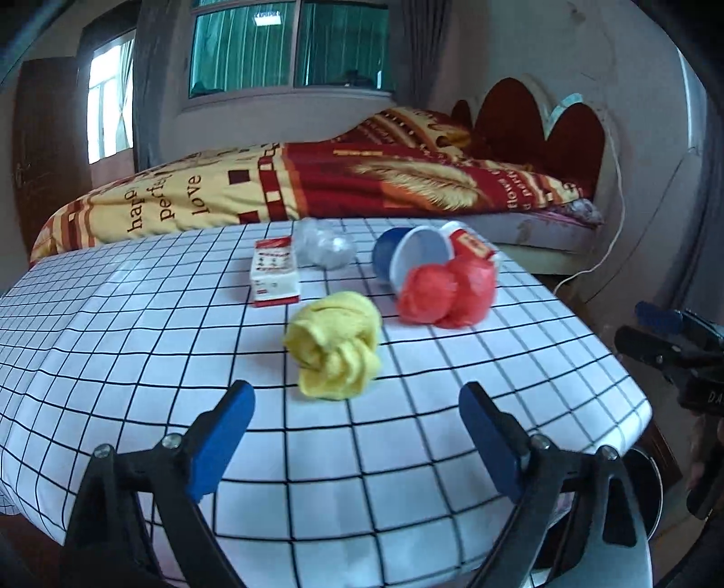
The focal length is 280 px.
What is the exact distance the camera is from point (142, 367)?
0.648 ft

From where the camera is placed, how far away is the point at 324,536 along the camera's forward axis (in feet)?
0.370

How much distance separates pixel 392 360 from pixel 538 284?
282 mm

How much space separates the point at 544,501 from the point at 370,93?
87.48 inches

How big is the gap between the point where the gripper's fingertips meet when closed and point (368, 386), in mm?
79

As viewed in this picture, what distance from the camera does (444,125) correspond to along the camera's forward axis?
1.199m

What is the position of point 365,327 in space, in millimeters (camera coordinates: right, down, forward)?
(8, 13, 187)

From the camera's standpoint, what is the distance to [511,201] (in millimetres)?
603

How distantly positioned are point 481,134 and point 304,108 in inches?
46.69

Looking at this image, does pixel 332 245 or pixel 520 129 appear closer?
pixel 332 245

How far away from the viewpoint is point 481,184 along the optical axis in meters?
0.591

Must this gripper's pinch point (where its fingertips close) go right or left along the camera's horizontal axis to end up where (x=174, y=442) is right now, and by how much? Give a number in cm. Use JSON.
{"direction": "left", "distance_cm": 5.7}

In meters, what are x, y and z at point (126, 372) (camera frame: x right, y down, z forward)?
(-0.212, 0.059, 0.188)

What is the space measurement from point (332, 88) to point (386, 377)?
2.089m

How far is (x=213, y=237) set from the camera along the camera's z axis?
0.440 meters

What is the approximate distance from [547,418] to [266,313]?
281 mm

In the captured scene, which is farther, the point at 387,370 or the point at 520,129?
the point at 520,129

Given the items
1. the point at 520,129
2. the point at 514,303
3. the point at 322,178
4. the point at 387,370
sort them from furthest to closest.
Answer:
1. the point at 520,129
2. the point at 322,178
3. the point at 514,303
4. the point at 387,370

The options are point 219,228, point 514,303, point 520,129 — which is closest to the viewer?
point 514,303

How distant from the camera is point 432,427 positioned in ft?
0.573

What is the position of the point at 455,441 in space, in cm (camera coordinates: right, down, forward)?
(6.9, 9.0, 16.5)

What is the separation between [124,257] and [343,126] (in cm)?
177.7

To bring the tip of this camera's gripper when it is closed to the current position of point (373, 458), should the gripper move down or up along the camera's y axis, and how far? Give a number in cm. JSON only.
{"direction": "down", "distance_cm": 6.0}

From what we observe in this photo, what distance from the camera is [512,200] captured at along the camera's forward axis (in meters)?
0.603

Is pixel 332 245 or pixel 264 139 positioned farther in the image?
pixel 264 139

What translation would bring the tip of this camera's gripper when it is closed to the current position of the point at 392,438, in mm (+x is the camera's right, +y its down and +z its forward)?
(26, 51, 38)

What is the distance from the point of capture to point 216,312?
272mm
